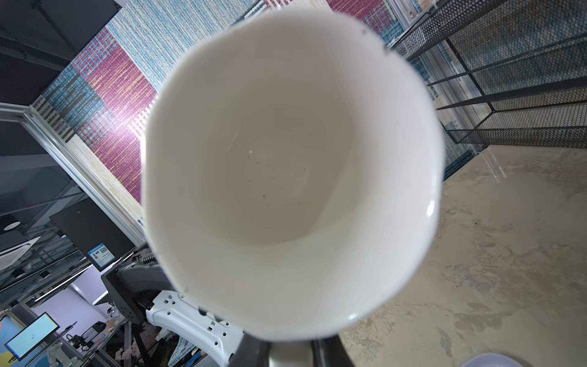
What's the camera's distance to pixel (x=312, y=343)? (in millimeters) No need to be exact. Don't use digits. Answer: sixty-two millimetres
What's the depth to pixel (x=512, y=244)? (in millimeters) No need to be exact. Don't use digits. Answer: three hundred fifty-nine millimetres
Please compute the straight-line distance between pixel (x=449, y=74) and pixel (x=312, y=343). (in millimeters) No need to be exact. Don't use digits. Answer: seven hundred sixty-one millimetres
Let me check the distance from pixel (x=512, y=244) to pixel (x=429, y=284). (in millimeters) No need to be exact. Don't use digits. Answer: one hundred fifty millimetres
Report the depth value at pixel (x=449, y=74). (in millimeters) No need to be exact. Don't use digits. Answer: five hundred eighty-five millimetres
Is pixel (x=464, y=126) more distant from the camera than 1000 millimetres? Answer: no
